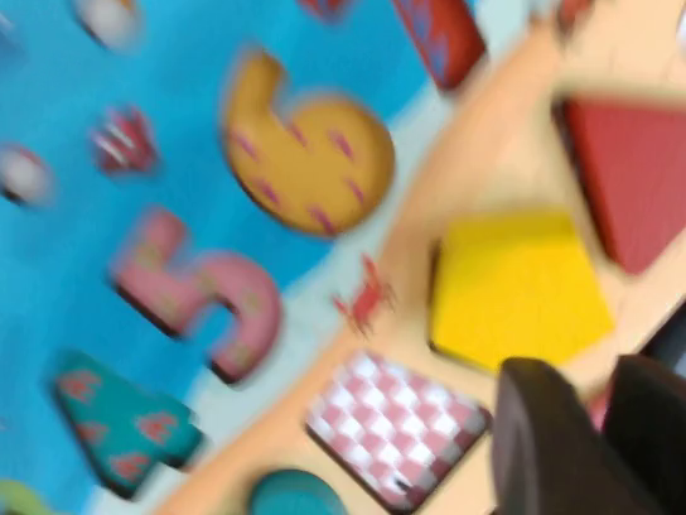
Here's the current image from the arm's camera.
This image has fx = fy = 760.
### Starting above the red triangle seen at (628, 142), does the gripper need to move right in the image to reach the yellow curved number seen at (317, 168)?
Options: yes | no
no

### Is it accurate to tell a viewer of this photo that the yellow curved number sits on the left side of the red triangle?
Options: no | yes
yes

